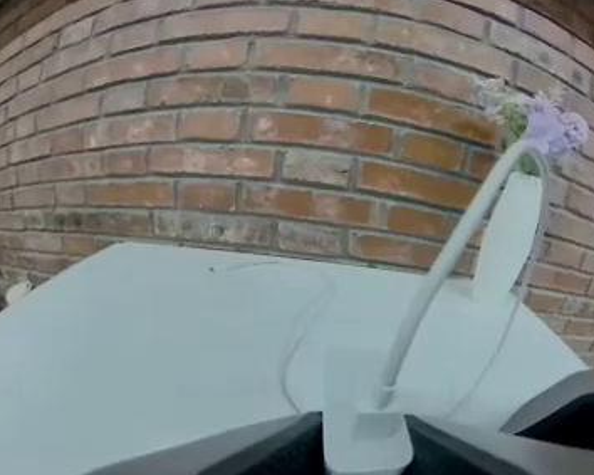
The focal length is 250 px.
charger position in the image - (363,430)
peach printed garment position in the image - not in the image
